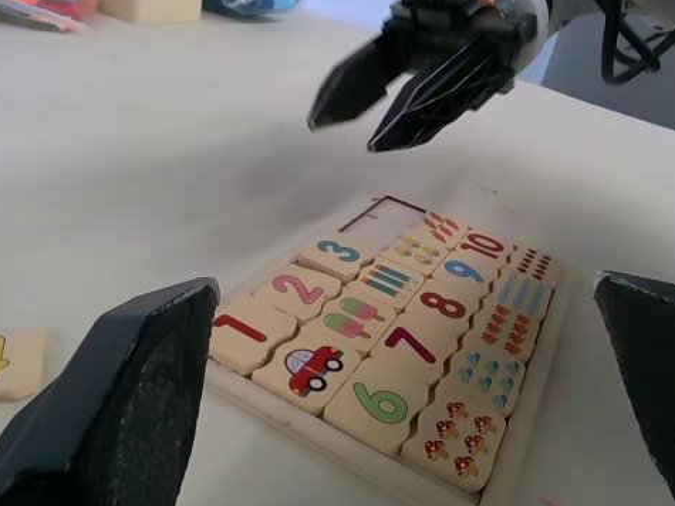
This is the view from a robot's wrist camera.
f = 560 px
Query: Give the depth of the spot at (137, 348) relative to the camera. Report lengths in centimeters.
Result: approximately 6.9 cm
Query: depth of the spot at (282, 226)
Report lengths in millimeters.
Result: approximately 298 mm
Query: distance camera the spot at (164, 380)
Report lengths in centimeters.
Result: approximately 7.7 cm
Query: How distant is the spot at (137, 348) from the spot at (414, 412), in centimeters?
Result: approximately 14.2 cm
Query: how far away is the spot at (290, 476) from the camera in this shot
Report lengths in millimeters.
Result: approximately 168 mm
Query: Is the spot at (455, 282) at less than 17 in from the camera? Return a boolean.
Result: true
